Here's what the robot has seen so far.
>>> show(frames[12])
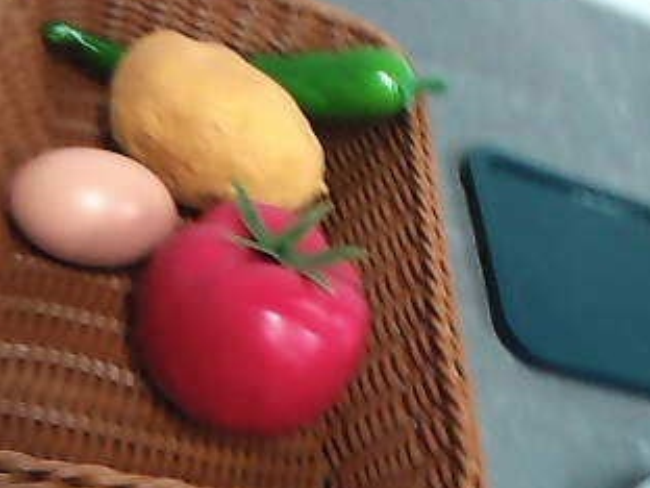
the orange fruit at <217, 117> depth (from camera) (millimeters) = 375
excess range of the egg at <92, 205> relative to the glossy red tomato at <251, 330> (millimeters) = 48
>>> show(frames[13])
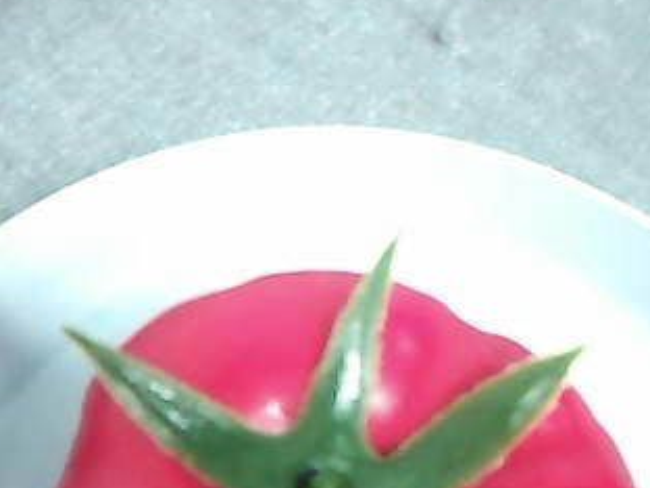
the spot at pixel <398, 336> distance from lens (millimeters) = 112
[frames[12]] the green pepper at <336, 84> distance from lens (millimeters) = 433
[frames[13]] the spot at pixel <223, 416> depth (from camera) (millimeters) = 102
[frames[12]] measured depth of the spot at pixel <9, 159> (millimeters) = 364
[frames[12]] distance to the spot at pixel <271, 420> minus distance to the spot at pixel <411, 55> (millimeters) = -310
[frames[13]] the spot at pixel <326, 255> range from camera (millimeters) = 187
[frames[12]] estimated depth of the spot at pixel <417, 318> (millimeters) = 363
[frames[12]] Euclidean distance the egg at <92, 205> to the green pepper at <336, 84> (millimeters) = 139
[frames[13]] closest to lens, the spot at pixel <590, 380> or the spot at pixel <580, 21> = spot at pixel <590, 380>
